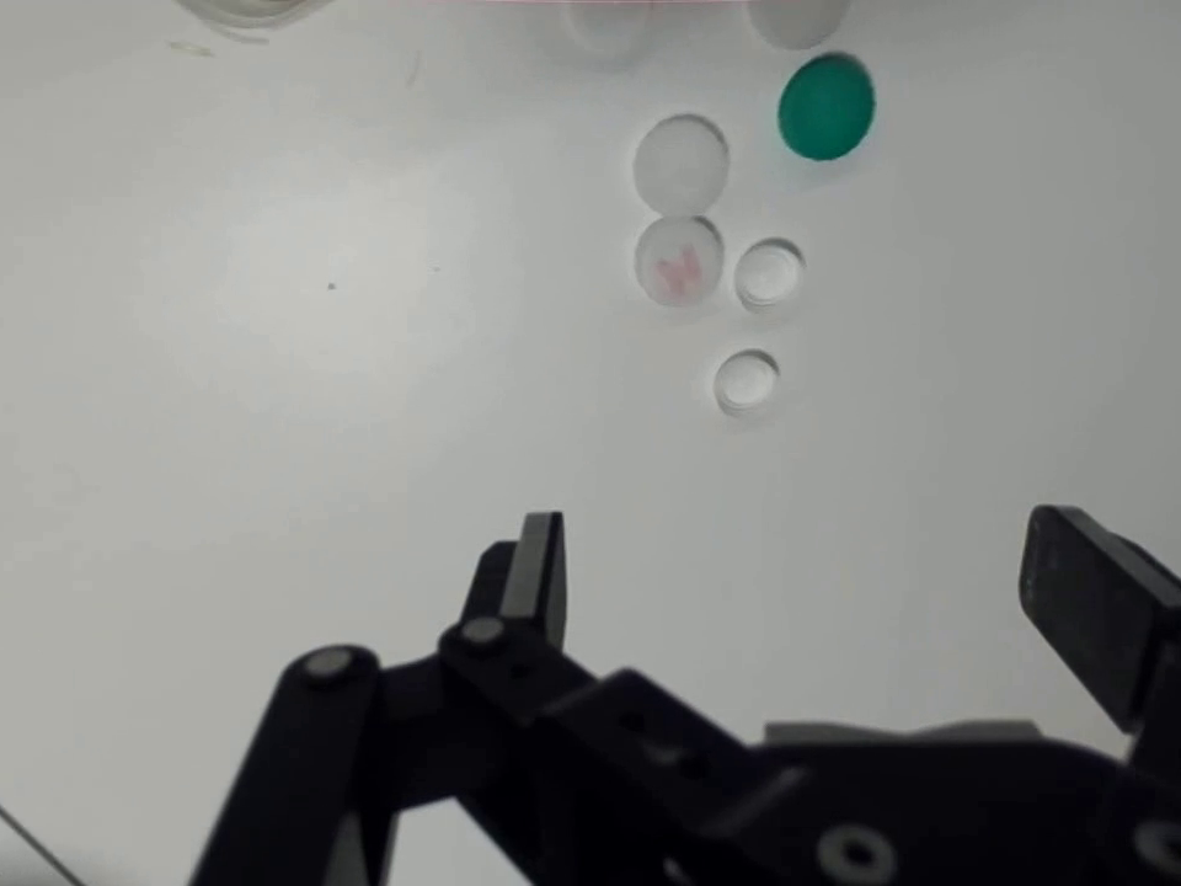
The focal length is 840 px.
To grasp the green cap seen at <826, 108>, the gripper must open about 4.1 centimetres.
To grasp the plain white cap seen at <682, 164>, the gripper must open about 4.2 centimetres.
